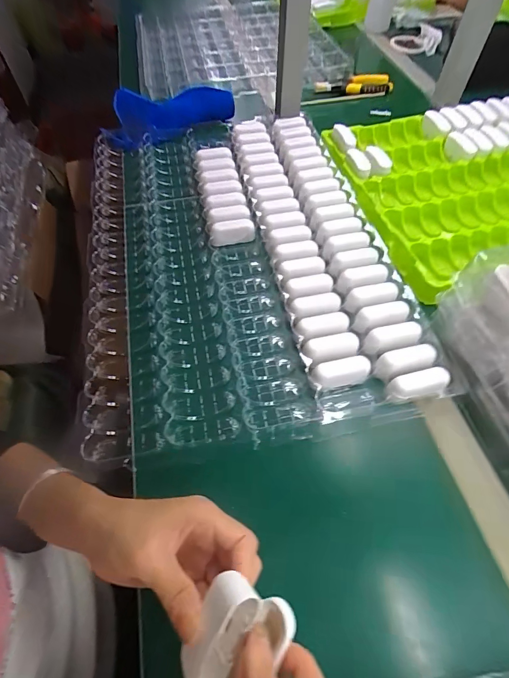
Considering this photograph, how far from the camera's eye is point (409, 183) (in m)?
0.562

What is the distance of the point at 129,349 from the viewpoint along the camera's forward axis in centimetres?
40.1

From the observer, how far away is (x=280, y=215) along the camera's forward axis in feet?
1.622

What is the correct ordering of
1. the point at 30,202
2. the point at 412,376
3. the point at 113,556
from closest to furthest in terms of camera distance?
1. the point at 113,556
2. the point at 412,376
3. the point at 30,202

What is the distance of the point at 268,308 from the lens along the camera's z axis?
44.3 cm

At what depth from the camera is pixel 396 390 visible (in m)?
0.353

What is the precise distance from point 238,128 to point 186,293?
1.196 feet

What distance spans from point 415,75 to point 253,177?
0.717 metres

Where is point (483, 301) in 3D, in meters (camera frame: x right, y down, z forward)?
(0.231, -0.038, 0.351)

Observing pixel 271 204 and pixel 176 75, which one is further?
pixel 176 75

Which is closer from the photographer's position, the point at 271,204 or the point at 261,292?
the point at 261,292

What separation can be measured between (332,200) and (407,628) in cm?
57.3

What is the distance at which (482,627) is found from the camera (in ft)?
1.220

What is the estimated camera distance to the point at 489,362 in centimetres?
33.7

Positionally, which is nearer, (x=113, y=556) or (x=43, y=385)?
(x=113, y=556)

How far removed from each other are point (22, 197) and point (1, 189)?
2.98 inches

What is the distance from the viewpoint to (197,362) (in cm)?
39.9

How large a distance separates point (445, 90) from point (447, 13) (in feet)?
2.006

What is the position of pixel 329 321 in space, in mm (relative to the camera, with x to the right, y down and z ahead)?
(86, -20, 400)

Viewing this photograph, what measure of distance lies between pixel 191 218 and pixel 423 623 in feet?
2.037

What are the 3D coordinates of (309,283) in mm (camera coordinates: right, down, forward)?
(68, -69, 430)

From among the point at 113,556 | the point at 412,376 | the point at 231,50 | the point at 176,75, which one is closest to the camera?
the point at 113,556

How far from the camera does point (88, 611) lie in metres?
0.365
